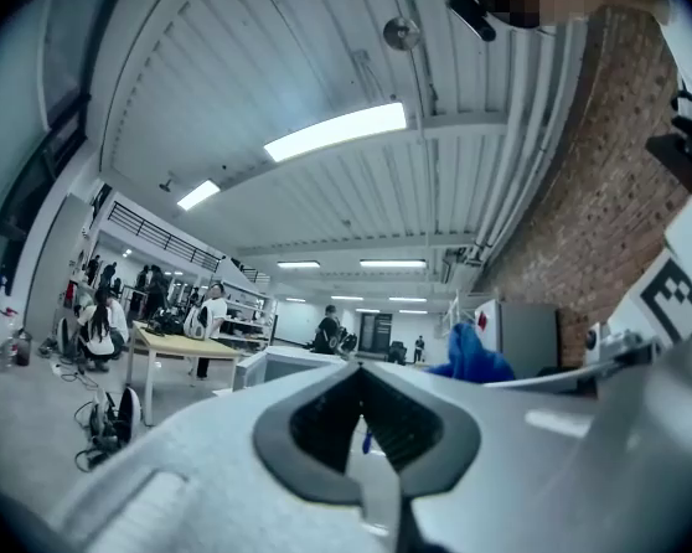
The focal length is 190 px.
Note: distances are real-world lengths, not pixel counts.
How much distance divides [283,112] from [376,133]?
2.922 ft

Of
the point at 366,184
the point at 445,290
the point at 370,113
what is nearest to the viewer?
the point at 370,113

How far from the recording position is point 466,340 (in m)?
0.12

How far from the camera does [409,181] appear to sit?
5.993 ft

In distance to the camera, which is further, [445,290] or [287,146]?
[445,290]

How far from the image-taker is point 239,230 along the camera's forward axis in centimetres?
346.3

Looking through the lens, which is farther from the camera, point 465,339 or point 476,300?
point 476,300

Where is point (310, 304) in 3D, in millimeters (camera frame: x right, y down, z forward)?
(-938, 745, 4877)

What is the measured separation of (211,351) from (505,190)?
10.419 ft

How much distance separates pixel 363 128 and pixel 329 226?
6.449 feet

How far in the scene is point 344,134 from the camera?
1.10m

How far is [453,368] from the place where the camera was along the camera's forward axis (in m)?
0.12

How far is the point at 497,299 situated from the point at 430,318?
215.7 cm

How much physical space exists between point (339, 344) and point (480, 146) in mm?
2719

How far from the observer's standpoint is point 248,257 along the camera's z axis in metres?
4.17

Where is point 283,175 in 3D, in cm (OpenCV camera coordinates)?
(-75.4, -120.5, 199.6)

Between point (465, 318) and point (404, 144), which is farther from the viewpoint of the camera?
point (465, 318)

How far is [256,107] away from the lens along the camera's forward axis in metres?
1.18

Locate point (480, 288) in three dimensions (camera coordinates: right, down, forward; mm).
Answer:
(2528, 238, 3039)

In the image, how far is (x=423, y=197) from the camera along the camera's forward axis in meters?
2.01

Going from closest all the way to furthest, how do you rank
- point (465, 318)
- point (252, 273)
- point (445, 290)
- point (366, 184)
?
point (366, 184) → point (465, 318) → point (445, 290) → point (252, 273)

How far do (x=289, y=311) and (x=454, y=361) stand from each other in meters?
5.18

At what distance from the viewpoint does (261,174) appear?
69.19 inches
